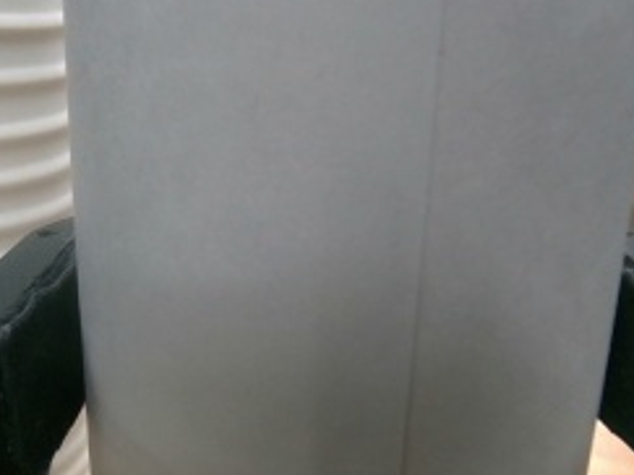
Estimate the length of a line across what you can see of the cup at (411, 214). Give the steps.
Actual span ≈ 6.0 cm
Endpoints: (76, 214), (627, 214)
Span in the image = 627 − 76 = 551 px
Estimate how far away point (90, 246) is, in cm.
6.4
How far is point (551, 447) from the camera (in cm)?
6.3
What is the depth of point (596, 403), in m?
0.068
